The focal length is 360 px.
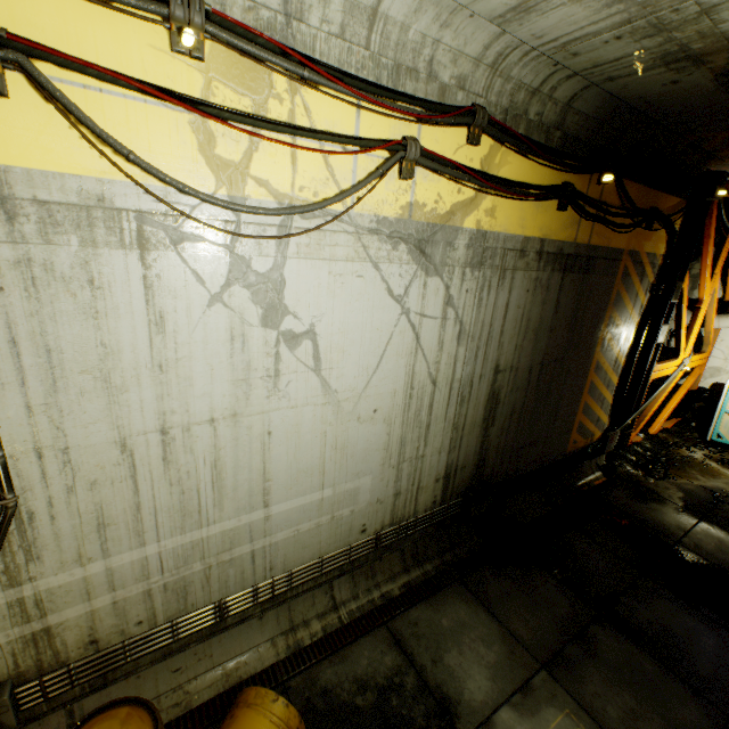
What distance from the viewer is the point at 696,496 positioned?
8.72m

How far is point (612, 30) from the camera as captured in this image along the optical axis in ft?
11.2

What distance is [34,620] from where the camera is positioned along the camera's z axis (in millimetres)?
3285

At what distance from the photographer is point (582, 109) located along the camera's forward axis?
16.1ft

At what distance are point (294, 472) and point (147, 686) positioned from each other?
2819 millimetres

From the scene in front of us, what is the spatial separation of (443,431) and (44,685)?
17.0ft

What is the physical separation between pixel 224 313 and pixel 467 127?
3.40m

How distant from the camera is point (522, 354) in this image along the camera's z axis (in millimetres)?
6145

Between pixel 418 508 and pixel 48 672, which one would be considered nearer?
pixel 48 672

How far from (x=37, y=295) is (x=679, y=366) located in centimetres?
1401

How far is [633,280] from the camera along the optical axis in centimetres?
749

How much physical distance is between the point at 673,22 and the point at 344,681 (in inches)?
300

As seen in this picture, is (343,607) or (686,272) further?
(686,272)

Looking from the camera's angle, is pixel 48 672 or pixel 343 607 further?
pixel 343 607

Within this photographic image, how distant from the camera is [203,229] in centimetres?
305

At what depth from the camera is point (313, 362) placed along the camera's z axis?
4.02 metres

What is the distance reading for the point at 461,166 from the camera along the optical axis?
416 centimetres

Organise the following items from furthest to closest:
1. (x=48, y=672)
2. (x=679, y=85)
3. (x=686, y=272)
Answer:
1. (x=686, y=272)
2. (x=679, y=85)
3. (x=48, y=672)

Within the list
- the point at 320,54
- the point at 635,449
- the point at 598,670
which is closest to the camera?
the point at 320,54

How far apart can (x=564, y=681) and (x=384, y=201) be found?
20.6 ft

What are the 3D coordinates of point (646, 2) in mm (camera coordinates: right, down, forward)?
(2340, -3002, 3025)

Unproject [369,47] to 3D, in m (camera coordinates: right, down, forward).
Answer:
(0.05, -2.88, 3.31)

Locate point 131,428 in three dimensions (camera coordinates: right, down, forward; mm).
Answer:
(-2064, 570, 3230)
